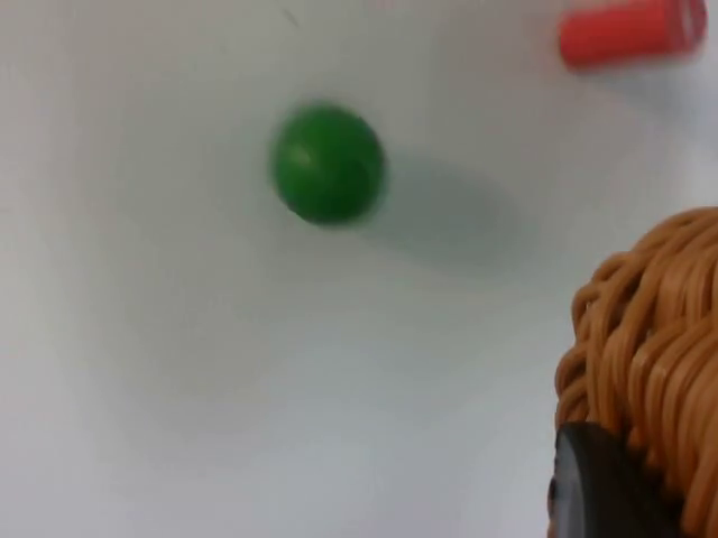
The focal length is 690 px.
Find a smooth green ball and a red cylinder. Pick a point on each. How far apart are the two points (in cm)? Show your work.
Smooth green ball: pixel (329, 164), depth ≈ 25.1 cm
Red cylinder: pixel (628, 31), depth ≈ 31.1 cm
Gap across the image ≈ 14.8 cm
Depth gap = 31.1 - 25.1 = 6.0 cm
Distance = √(gap across the image² + depth gap²) = √(14.8² + 6.0²) = 16.0 cm
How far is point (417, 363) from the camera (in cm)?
32.8
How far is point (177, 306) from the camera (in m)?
0.265
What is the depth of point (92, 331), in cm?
25.1
